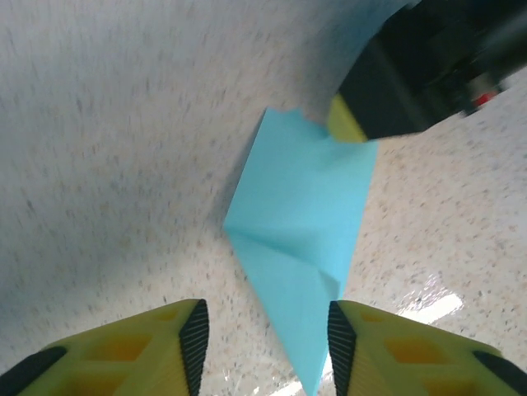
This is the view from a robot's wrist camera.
> Give me the fingertip distance to the paper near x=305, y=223.
15.5 cm
